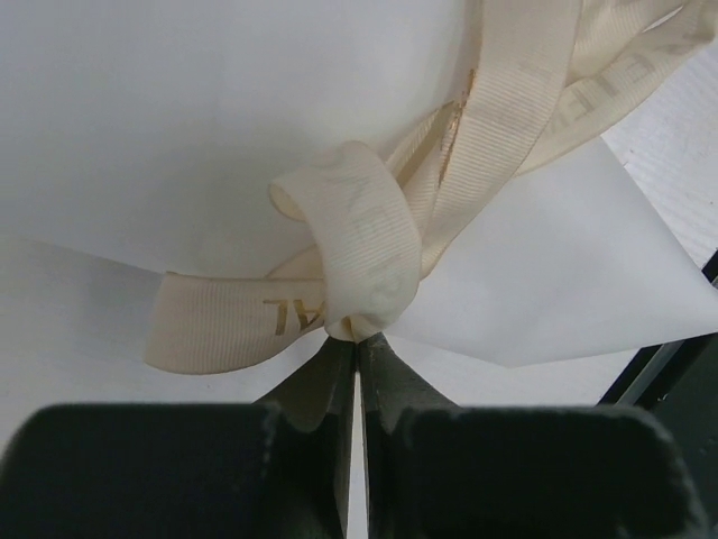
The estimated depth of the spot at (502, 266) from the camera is 17cm.
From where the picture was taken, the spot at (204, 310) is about 13cm away.
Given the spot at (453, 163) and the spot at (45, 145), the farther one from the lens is the spot at (45, 145).
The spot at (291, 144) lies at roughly 16cm from the camera.
